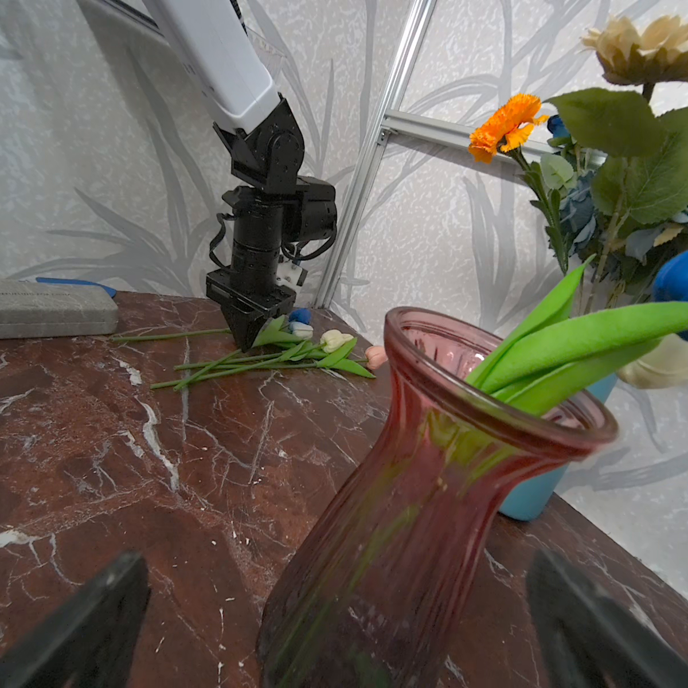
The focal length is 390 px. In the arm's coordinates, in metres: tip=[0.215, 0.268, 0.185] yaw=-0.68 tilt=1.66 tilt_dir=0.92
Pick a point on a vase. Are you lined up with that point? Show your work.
Vase: pixel (368, 595)
Going straight down, the gripper lands: below the image
Error right in the image ≈ 0.044 m
Error up in the image ≈ 0.055 m
Image right, in the arm's axes = (cos(yaw), sin(yaw)) = (cos(-0.68), sin(-0.68)) = (0.778, -0.629)
Image up, in the arm's axes = (-sin(yaw), cos(yaw)) = (0.629, 0.778)
Move = error right × image right + error up × image up = 0.044 × (0.778, -0.629) + 0.055 × (0.629, 0.778) = (0.069, 0.015) m
Goal = tip + move = (0.215, 0.268) + (0.069, 0.015) = (0.284, 0.283) m
Length of the move = √(0.069² + 0.015²) = 0.071 m
Lined up (within 0.02 m)? 0.071 ≥ 0.02, so no
